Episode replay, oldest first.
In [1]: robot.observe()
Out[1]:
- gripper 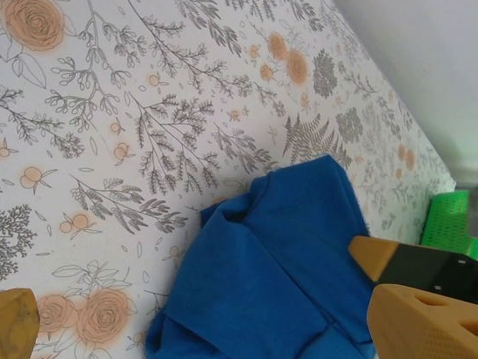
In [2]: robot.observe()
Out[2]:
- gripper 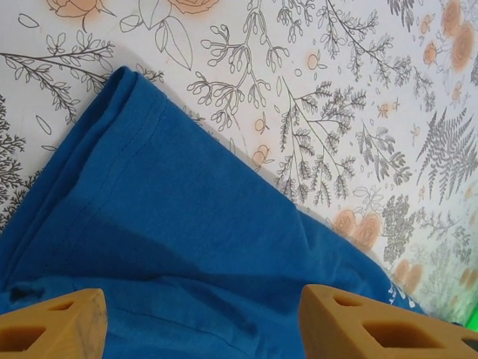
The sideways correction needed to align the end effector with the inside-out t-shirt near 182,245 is one centimetre left.
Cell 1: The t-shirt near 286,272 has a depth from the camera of twenty-nine centimetres.
